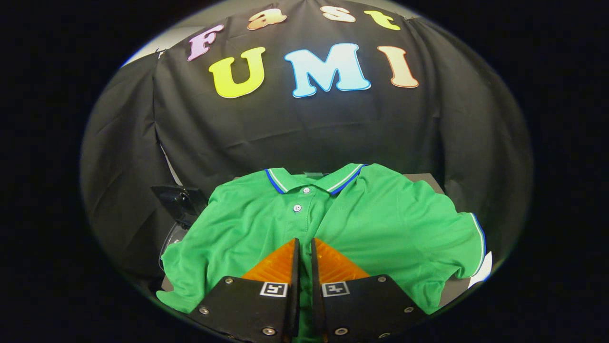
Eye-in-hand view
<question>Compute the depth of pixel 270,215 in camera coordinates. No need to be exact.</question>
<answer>0.19m</answer>
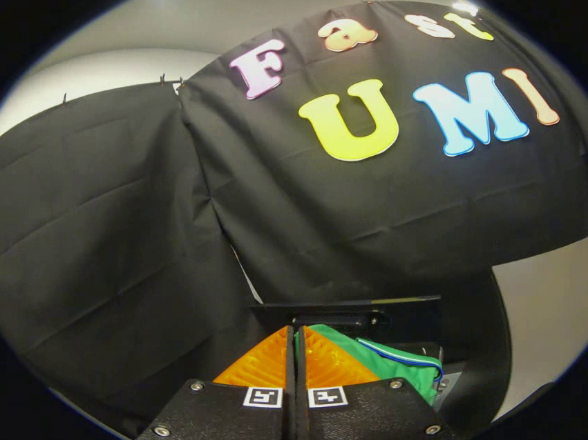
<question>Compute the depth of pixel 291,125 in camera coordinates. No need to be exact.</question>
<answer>0.79m</answer>
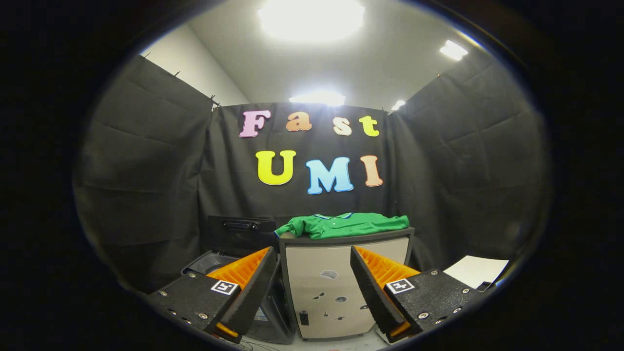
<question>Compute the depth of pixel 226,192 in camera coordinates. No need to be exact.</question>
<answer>1.07m</answer>
